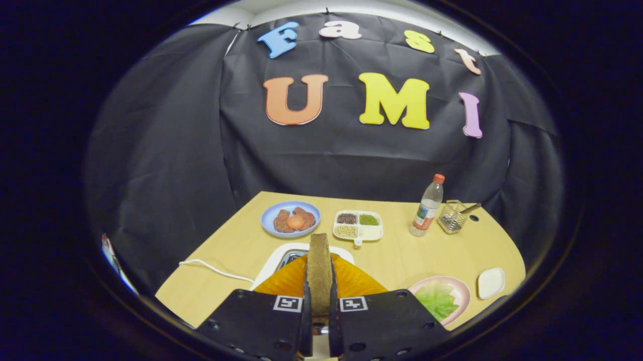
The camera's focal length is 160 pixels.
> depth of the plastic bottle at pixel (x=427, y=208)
408 millimeters.
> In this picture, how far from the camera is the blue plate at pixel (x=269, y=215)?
537 millimeters.
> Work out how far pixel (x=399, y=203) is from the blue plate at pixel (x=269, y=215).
547 millimeters.
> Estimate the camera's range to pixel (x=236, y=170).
789 millimeters.
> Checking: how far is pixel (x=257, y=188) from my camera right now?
839 millimeters.
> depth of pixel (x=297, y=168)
792 millimeters.
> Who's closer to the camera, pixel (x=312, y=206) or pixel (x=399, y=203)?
Pixel (x=312, y=206).
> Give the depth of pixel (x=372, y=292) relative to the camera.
73 millimeters.
